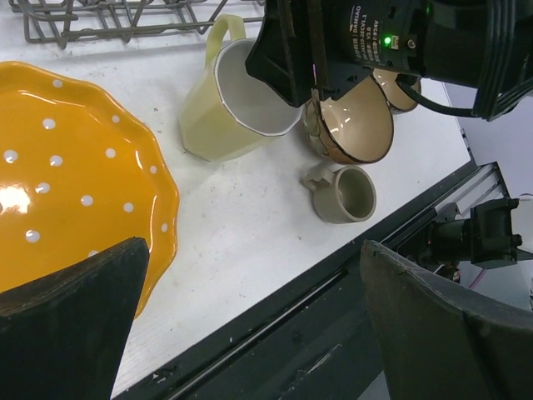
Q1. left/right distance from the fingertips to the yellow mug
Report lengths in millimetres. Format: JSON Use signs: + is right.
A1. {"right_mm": -19}

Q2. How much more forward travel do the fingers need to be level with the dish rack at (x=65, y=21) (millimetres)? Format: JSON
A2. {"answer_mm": 239}

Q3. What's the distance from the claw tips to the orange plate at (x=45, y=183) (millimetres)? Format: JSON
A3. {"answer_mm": 180}

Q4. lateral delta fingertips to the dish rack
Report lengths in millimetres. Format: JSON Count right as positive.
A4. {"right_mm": -173}

